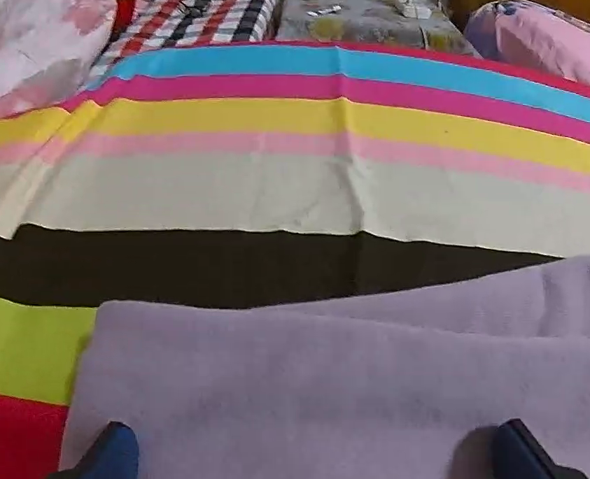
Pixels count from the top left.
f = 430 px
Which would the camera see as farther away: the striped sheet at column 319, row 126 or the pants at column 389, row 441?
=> The striped sheet.
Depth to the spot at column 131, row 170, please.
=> 22.8 cm.
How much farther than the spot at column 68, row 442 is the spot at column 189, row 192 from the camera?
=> 11.1 cm.
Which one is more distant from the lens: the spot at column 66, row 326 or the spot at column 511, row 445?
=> The spot at column 66, row 326.
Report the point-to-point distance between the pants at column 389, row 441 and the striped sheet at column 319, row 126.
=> 19.7 cm.
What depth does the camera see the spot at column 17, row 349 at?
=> 14.8 cm.
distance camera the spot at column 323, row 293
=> 16.8 cm.
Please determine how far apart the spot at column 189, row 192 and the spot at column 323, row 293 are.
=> 9.0 cm.
